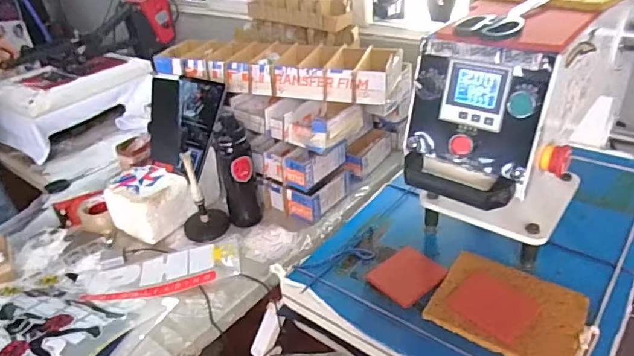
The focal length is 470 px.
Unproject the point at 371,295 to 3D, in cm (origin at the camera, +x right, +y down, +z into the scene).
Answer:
(7.8, 16.9, 66.8)

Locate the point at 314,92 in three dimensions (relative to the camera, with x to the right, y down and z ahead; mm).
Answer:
(-5, -211, 1142)

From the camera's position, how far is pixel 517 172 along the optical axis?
0.53 meters

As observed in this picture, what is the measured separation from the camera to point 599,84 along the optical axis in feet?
2.58

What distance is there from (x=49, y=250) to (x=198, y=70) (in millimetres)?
589

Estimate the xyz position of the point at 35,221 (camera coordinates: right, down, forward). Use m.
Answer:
(-0.847, 0.132, 1.400)

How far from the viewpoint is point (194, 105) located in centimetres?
119.0

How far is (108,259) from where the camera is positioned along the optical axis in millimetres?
1097

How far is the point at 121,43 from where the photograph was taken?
219.5 cm

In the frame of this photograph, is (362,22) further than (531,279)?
Yes

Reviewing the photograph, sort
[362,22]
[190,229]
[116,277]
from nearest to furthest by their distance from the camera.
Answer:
1. [116,277]
2. [190,229]
3. [362,22]

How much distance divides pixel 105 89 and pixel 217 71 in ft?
2.89

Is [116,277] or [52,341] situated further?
[116,277]

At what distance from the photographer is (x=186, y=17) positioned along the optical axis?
7.128 feet

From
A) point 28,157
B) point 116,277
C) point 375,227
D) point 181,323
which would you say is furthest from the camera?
point 28,157

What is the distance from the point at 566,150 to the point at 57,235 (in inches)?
46.47

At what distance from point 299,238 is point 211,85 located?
45.2 centimetres

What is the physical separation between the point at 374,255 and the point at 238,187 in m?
0.47

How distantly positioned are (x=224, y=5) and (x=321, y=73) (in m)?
1.05

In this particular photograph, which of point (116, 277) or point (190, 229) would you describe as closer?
point (116, 277)

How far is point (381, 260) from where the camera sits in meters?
0.73

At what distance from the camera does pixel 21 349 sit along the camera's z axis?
0.82 m

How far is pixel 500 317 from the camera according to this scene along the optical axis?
60.1 centimetres
